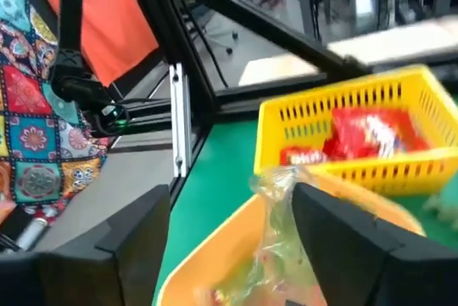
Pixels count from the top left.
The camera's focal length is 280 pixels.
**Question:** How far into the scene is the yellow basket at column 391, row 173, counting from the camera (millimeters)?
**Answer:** 205mm

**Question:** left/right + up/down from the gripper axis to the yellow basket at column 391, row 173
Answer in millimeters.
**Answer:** 131mm right and 32mm down

